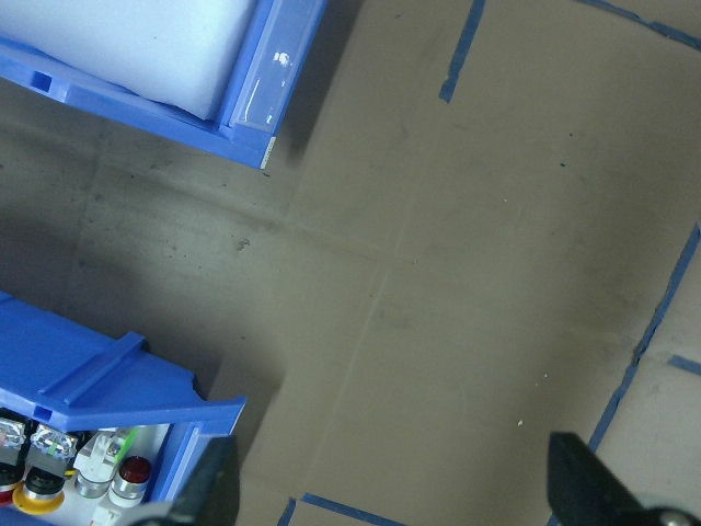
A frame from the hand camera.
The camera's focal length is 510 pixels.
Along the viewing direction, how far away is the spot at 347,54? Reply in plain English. Somewhere near 39.8 cm.
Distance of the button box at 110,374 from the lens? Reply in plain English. Approximately 38.2 cm.
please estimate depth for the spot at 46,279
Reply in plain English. 43.6 cm or so.
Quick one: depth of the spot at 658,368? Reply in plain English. The camera is 44.6 cm from the spot at 658,368.
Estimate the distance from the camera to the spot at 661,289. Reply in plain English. Roughly 43.2 cm.
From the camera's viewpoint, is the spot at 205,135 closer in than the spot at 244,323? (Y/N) Y
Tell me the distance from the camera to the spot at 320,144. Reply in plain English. I'd estimate 41.1 cm.
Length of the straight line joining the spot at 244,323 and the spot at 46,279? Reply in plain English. 17.4 cm or so.
